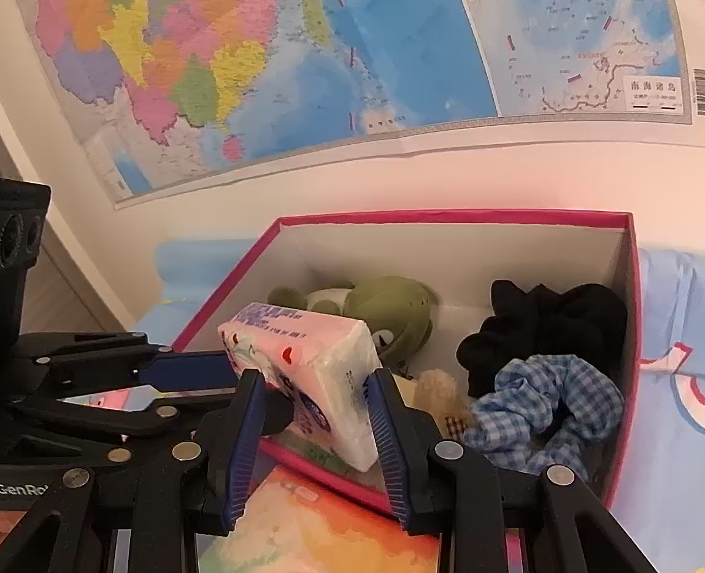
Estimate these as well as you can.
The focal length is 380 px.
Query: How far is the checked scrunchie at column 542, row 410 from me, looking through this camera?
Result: I'd say 148 mm.
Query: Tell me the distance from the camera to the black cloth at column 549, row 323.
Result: Somewhere near 202 mm.
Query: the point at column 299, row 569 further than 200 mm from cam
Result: No.
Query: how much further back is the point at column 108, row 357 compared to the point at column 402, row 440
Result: The point at column 108, row 357 is 62 mm farther back.
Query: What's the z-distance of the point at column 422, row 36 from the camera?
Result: Its depth is about 201 mm.
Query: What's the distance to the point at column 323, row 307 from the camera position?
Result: 274 mm, roughly.
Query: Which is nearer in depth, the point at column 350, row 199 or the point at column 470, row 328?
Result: The closer one is the point at column 470, row 328.
